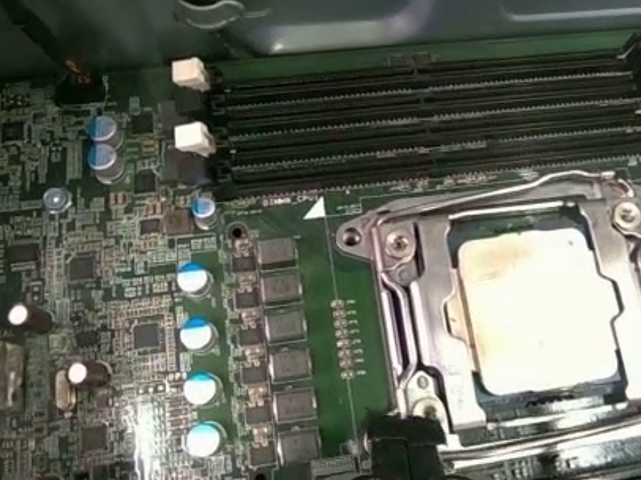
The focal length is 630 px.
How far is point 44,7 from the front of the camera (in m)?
0.169

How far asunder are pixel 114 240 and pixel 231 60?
0.219 feet

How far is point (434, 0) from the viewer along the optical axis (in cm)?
18.7

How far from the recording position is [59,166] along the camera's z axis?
0.189 metres

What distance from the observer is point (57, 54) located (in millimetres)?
174

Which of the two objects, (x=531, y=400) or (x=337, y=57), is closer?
(x=531, y=400)

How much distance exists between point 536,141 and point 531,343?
0.213ft

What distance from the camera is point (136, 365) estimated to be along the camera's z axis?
17.4cm

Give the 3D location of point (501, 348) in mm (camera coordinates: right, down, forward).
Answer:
(49, 29, 169)

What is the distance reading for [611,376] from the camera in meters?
0.170

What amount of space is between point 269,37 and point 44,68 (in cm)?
6.9

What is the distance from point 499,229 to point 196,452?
10.3 cm

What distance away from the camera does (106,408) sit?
17.1 centimetres

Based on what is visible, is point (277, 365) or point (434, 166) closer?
point (277, 365)

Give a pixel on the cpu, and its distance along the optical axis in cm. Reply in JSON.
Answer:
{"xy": [545, 307], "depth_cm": 17.2}

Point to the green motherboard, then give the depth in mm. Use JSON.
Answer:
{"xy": [117, 135], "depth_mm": 186}

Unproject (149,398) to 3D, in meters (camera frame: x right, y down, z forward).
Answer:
(-0.045, 0.042, 0.172)

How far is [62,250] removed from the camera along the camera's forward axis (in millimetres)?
182
